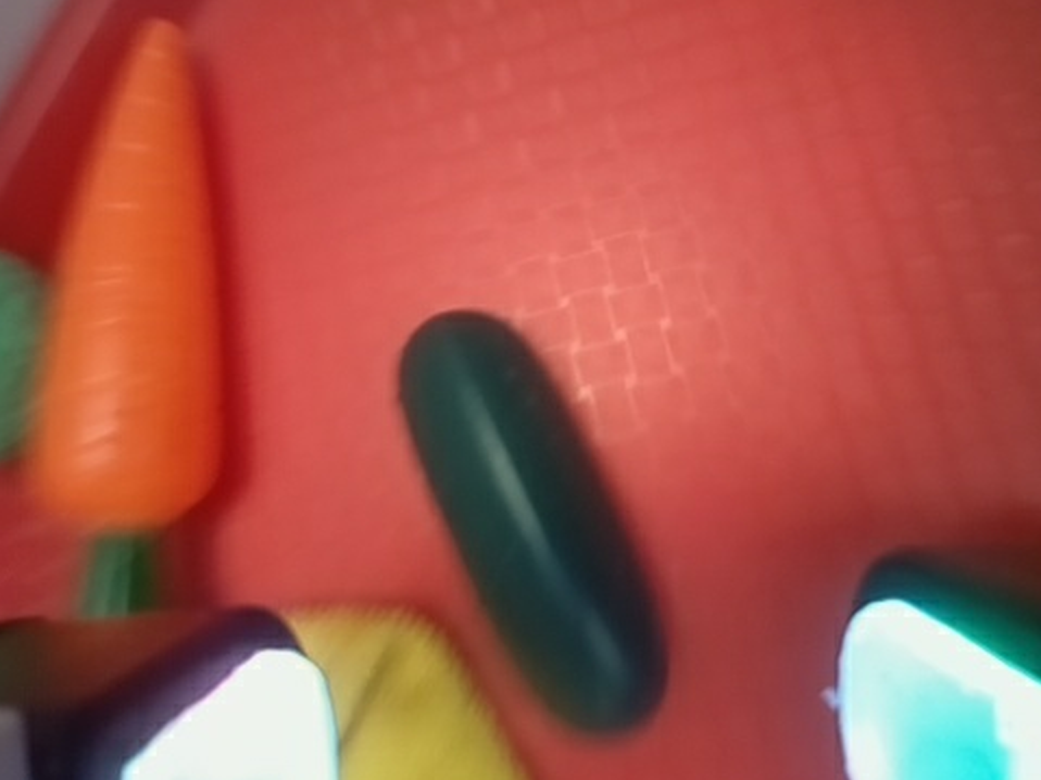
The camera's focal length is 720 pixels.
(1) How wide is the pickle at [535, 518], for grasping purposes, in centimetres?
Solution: about 2.5 centimetres
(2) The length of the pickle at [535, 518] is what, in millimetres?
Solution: about 72 millimetres
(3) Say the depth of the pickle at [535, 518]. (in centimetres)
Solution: about 10.9 centimetres
